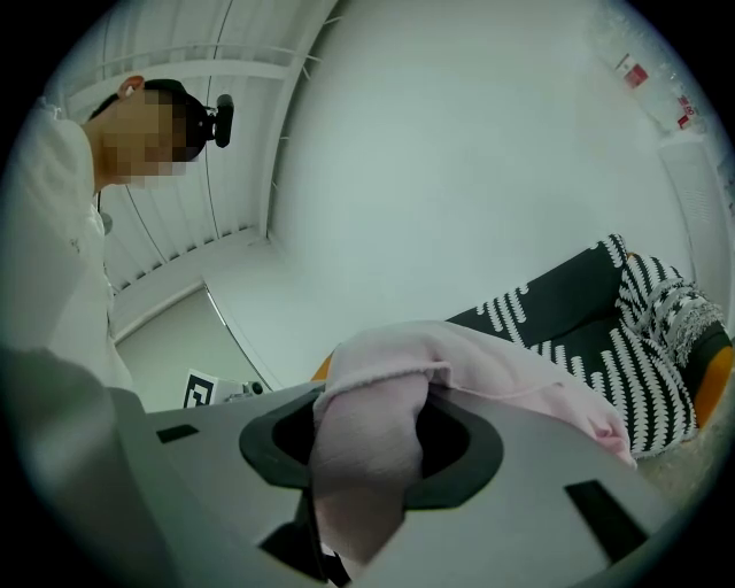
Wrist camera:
Which is closer: pixel (324, 308), pixel (527, 308)? Format: JSON
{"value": "pixel (527, 308)"}
Report the depth value at pixel (247, 151). I need it in mm. Format: JSON
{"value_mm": 1168}
Which is closer to the camera if you compare pixel (330, 312) and pixel (497, 296)? Format: JSON
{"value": "pixel (497, 296)"}
Estimate the extra distance from the camera to pixel (304, 253) compared with pixel (446, 234). I need it in mm. Format: JSON
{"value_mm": 1018}
Now find how far pixel (330, 312) is from pixel (324, 308). I need it in mm. Format: JSON
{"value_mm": 94}
Distance, pixel (446, 234) to pixel (247, 151)? I need it in mm. Format: JSON
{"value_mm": 1938}
